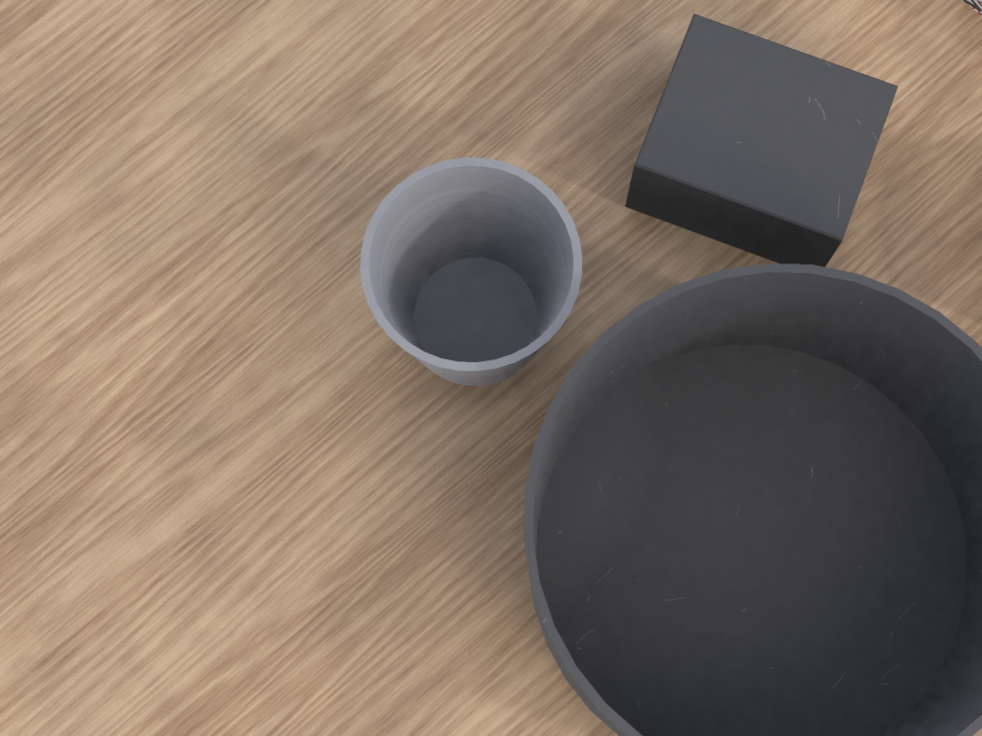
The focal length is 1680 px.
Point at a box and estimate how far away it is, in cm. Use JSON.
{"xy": [759, 145], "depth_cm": 60.5}
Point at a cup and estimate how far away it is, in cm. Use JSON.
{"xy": [471, 267], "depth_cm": 64.3}
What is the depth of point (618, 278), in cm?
64.6
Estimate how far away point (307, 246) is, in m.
0.650
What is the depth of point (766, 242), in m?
0.629
